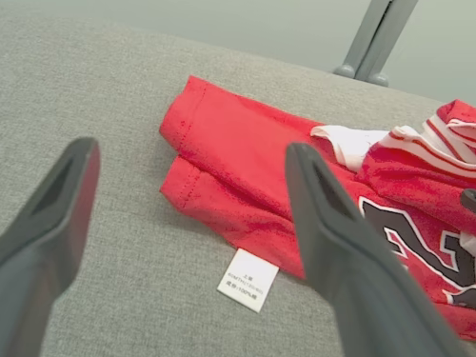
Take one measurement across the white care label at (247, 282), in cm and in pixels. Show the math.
Actual span ~ 2.9 cm
Opposite edges: (237, 301), (260, 258)
Span in pixels = sqrt((260 - 237)**2 + (301 - 258)**2) = 49 px
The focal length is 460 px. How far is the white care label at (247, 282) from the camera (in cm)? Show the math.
Depth = focal length * actual span / span in pixels = 460 * 2.9 / 49 = 27.2 cm
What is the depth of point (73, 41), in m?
0.452
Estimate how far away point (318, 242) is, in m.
0.082
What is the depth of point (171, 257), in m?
0.264
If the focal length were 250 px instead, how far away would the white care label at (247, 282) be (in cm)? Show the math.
Depth = focal length * actual span / span in pixels = 250 * 2.9 / 49 = 14.8 cm
